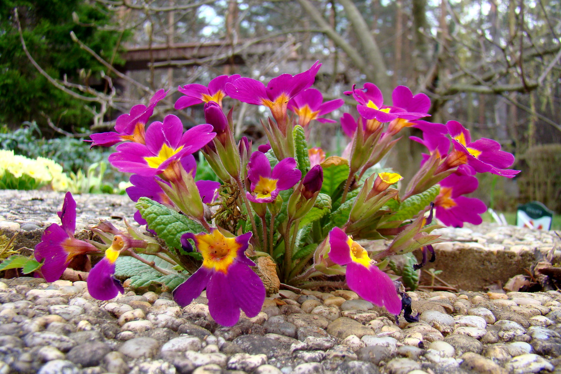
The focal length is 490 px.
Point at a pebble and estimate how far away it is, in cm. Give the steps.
Location: (140, 347)
Edge pixels: (119, 349), (159, 345)
Span in pixels = √((159 − 119)² + (349 − 345)²) = 40 px
Real span ≈ 1.0 cm
Depth = focal length × real span ÷ span in pixels = 490 × 1.0 ÷ 40 = 12.2 cm
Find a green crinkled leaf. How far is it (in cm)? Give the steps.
Location: (147, 272)
Edge pixels: (115, 266), (186, 278)
Span in pixels = √((186 − 115)² + (278 − 266)²) = 72 px
Real span ≈ 2.5 cm
Depth = focal length × real span ÷ span in pixels = 490 × 2.5 ÷ 72 = 17.0 cm
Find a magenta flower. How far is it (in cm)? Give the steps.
Location: (160, 147)
Edge pixels: (113, 165), (212, 126)
Span in pixels = √((212 − 113)² + (165 − 126)²) = 106 px
Real span ≈ 3.1 cm
Depth = focal length × real span ÷ span in pixels = 490 × 3.1 ÷ 106 = 14.3 cm
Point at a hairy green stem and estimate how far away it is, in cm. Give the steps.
Location: (248, 209)
Edge pixels: (237, 178), (259, 242)
Span in pixels = √((259 − 237)² + (242 − 178)²) = 68 px
Real span ≈ 2.2 cm
Depth = focal length × real span ÷ span in pixels = 490 × 2.2 ÷ 68 = 15.9 cm
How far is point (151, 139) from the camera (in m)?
0.143
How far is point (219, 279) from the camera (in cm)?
13.5
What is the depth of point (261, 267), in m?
0.158
